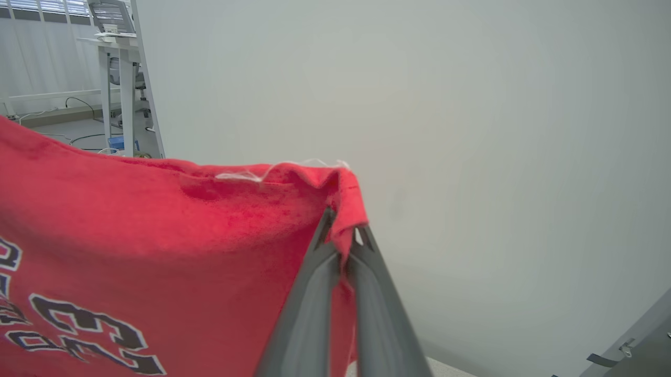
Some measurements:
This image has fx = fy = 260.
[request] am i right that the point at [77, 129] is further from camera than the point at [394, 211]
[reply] Yes.
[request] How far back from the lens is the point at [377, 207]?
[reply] Around 54.3cm.
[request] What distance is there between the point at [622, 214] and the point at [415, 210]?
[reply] Around 30.5cm.
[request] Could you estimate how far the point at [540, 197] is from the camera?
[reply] Around 40.1cm.
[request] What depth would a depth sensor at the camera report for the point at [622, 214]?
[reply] Around 35.9cm.
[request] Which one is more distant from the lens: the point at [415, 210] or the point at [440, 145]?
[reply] The point at [415, 210].
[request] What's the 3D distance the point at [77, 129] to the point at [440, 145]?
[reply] Around 304.1cm.
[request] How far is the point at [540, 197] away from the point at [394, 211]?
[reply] Around 24.3cm.
